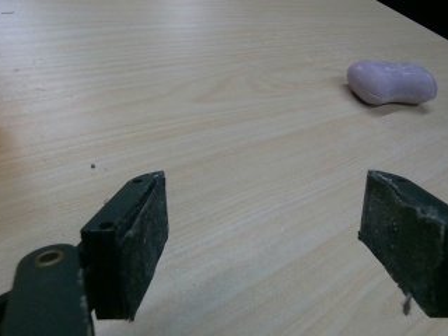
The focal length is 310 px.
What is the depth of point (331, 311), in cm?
14.2
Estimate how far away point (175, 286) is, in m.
0.133
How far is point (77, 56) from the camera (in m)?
0.231
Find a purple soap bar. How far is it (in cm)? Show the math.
Pixel: (385, 81)
Edges: (392, 63), (392, 101)
Apparent size = 101 - 63 = 38 px
Physical size ~ 3.6 cm
Depth = focal length * physical size / apparent size = 310 * 3.6 / 38 = 29.4 cm
